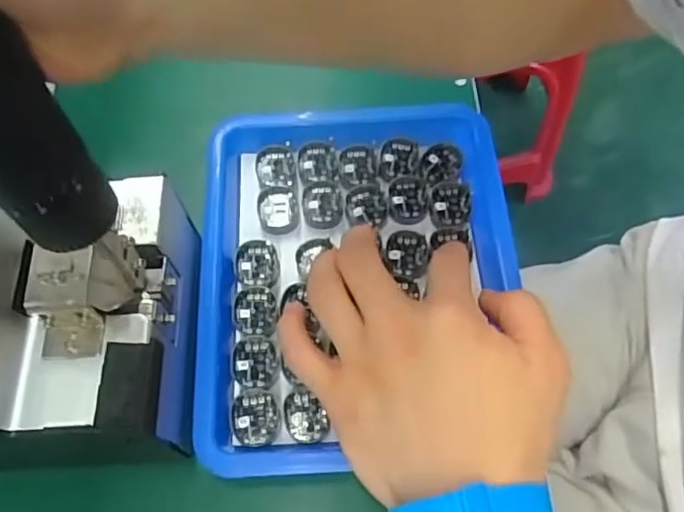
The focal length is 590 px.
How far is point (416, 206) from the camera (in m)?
0.324
